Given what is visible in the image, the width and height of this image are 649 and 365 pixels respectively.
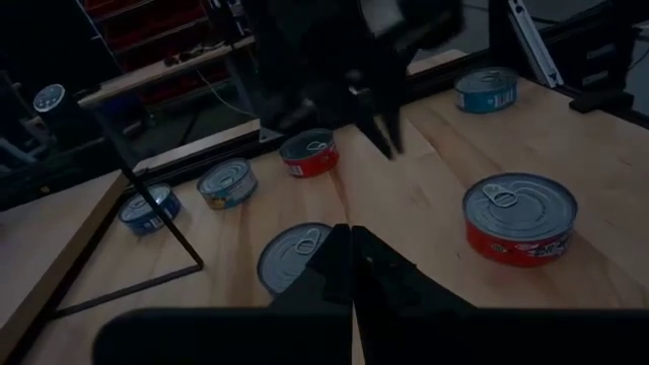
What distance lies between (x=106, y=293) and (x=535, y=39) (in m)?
0.681

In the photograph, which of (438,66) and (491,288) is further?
(438,66)

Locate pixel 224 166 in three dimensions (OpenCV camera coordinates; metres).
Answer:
(-0.155, -0.028, 0.498)

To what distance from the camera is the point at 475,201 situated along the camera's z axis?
295mm

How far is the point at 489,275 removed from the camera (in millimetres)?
268

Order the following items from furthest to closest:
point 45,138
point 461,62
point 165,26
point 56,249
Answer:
point 165,26
point 45,138
point 461,62
point 56,249

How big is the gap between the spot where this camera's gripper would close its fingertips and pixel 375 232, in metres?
0.240

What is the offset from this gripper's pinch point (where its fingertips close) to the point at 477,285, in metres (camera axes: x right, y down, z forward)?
(0.111, 0.062, 0.154)

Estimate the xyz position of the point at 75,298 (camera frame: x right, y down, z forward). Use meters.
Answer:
(-0.315, 0.142, 0.407)

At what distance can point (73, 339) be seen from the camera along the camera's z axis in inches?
13.90

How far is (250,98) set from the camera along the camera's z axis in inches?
111.67

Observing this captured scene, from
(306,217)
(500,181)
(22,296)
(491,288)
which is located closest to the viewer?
(22,296)

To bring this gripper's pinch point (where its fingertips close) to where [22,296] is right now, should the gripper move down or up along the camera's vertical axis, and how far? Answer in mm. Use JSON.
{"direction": "down", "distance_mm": 44}

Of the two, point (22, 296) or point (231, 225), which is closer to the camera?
point (22, 296)

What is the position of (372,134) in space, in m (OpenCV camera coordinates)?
(0.039, -0.043, 0.276)

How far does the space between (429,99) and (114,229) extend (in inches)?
21.77

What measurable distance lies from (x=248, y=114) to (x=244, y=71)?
1.246 feet

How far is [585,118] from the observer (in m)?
0.387

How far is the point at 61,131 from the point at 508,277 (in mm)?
1387

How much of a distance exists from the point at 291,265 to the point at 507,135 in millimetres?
310

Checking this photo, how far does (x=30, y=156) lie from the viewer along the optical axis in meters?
2.446

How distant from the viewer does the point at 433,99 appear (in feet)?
1.782

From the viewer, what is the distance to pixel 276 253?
0.317 metres

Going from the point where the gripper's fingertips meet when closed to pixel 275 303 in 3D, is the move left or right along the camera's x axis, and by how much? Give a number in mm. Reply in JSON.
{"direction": "left", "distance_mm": 19}

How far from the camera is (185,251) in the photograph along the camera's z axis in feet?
1.368

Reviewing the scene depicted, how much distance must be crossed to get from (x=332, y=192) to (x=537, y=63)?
0.360 m
